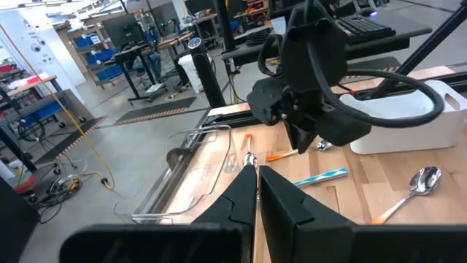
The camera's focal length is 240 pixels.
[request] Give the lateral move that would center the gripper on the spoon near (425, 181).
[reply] Right 28.8 cm
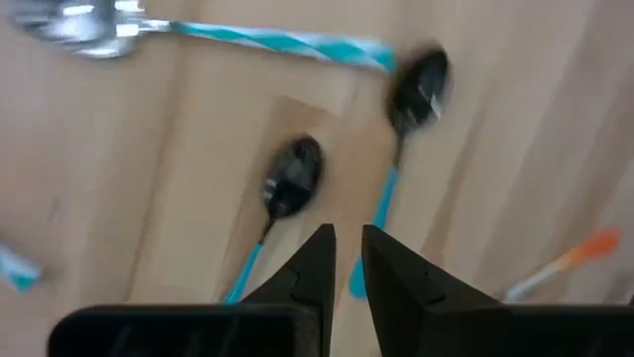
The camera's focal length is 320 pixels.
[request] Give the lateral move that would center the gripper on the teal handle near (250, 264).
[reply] Left 5.8 cm
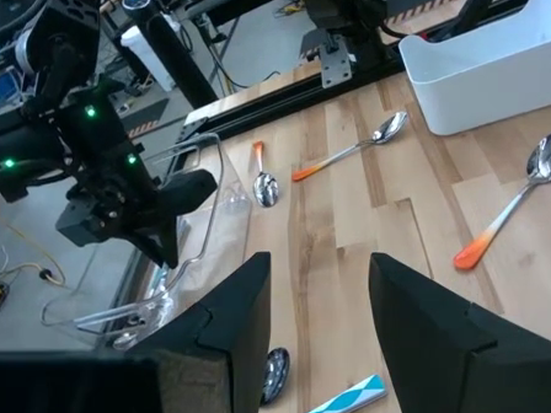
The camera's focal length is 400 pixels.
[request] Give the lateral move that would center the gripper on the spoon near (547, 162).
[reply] Right 23.5 cm
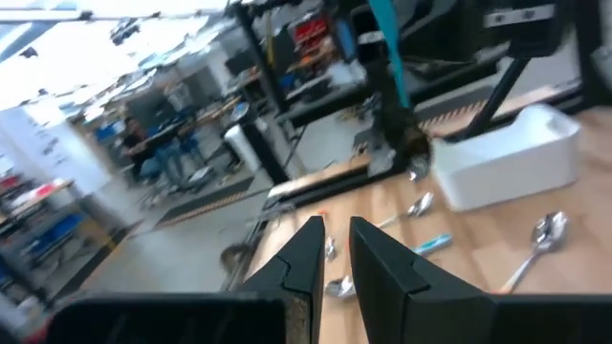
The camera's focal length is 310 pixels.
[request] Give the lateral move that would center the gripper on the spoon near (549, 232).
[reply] Right 28.1 cm
